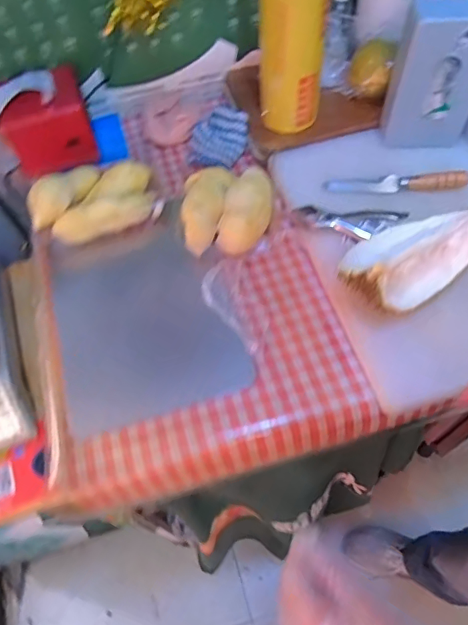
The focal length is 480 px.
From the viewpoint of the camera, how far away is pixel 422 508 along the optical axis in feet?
3.976

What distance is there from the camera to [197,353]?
98.3 cm

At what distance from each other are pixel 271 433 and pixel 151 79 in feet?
2.128

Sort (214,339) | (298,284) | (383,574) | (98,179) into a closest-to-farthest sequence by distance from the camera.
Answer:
1. (298,284)
2. (98,179)
3. (214,339)
4. (383,574)

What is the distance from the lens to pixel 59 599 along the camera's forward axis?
1.191 meters

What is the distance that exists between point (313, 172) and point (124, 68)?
378 mm

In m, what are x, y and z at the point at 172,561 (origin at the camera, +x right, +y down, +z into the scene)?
(-0.157, 0.638, 1.227)

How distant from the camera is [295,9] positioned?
0.618m

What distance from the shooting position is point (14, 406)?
709 mm

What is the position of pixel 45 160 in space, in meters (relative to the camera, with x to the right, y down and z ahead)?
(-0.301, -0.242, 0.764)

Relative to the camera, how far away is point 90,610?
118.8cm

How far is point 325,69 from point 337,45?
0.040 metres

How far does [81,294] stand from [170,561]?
763 mm

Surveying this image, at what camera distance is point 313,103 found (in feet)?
2.421

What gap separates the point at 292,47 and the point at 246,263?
302 millimetres

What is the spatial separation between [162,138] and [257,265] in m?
0.311

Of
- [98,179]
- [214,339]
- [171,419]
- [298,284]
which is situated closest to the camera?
[171,419]

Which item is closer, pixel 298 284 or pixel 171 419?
pixel 171 419

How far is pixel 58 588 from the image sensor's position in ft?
3.936

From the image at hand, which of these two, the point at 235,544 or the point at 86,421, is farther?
the point at 235,544

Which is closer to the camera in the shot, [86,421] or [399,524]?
[86,421]

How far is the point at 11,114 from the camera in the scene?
2.329 feet

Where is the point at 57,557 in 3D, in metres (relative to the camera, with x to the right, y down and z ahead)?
(-0.456, 0.634, 1.237)
